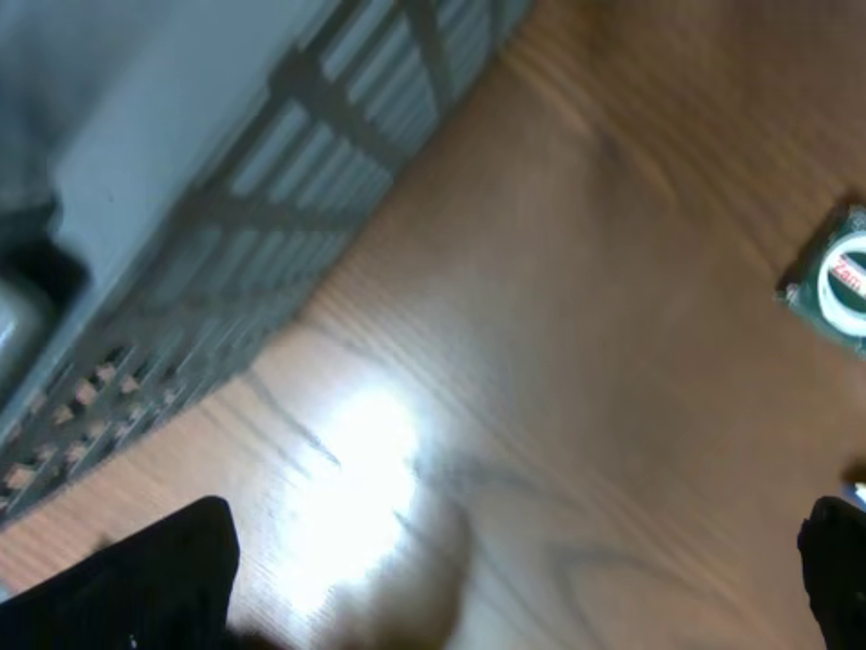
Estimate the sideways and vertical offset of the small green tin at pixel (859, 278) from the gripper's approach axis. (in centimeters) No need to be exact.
19 cm to the right, 5 cm down

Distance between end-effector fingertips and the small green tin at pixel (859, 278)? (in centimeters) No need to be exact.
roughly 31 cm

